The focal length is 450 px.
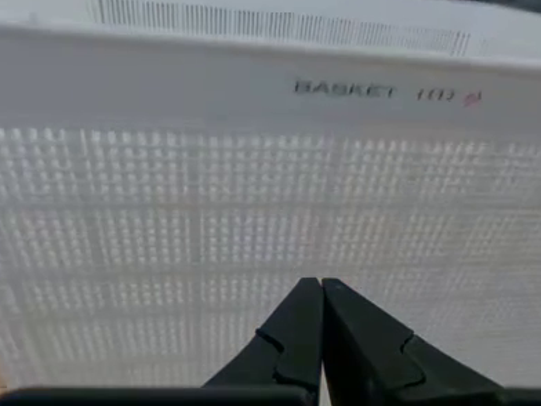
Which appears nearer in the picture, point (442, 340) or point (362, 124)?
point (362, 124)

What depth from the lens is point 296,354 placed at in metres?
0.066

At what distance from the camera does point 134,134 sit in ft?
0.396

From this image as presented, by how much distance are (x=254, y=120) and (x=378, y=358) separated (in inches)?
2.97

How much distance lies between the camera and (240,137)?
4.90 inches

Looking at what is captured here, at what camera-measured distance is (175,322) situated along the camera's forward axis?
0.524ft

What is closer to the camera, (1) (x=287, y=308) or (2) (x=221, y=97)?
(1) (x=287, y=308)

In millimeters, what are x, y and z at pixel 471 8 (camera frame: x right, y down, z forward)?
(138, -133, 309)

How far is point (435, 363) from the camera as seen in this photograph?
6.3 centimetres

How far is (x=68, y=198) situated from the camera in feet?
0.424

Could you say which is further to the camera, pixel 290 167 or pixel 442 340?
pixel 442 340

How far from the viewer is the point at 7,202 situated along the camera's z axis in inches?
5.05

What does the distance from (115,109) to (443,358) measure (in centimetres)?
9.6

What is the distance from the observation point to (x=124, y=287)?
0.149 m

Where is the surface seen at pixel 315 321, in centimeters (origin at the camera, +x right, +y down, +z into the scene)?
(0.8, 2.1, 7.9)

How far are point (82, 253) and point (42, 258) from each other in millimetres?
13

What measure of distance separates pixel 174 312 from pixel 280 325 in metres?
0.090

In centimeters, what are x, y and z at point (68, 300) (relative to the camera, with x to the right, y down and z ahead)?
(-6.8, 3.3, 14.9)

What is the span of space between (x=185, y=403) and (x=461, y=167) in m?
0.128

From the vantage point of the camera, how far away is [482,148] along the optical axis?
13.7 centimetres

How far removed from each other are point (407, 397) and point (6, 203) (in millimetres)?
122

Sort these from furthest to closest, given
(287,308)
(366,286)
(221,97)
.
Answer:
(366,286) → (221,97) → (287,308)

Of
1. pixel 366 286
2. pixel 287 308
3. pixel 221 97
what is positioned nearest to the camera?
pixel 287 308
